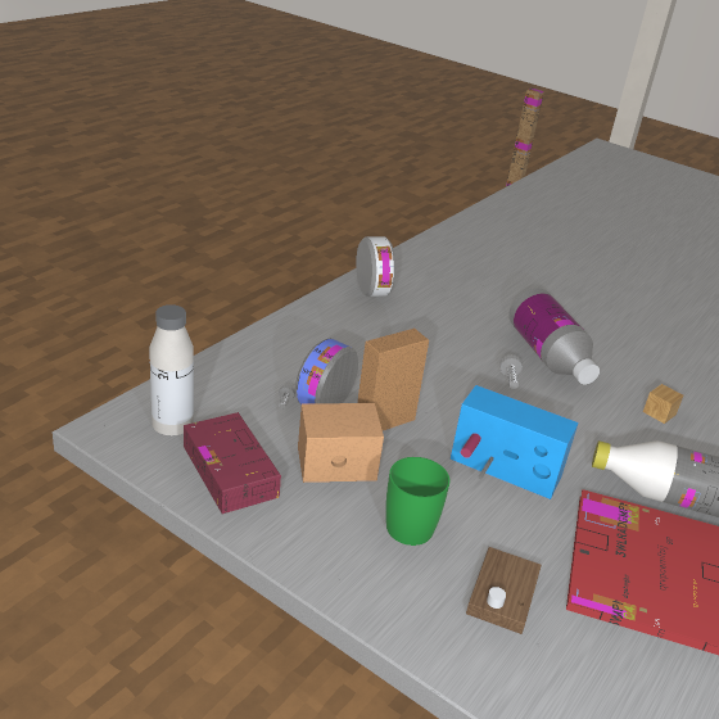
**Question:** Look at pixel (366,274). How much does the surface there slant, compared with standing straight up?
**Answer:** 0 degrees

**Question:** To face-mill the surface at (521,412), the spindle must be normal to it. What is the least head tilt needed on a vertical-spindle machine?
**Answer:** 0 degrees

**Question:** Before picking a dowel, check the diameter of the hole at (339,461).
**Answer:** 1.6 cm

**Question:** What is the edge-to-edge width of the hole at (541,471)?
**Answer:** 1.9 cm

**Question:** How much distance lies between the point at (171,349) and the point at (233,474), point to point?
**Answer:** 14.5 cm

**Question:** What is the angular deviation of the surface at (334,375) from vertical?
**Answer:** 1 degree

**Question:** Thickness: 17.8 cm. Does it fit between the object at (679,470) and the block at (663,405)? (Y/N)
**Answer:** N

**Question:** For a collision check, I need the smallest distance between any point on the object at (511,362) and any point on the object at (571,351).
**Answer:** 3.0 cm

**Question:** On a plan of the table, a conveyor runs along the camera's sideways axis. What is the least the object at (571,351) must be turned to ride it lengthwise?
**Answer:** 73 degrees

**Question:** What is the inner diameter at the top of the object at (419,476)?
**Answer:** 5.6 cm

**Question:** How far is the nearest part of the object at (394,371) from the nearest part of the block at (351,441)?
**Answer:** 1.7 cm

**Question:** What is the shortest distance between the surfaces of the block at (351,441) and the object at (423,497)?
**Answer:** 4.5 cm

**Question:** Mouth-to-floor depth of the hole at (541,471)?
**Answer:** 0.7 cm

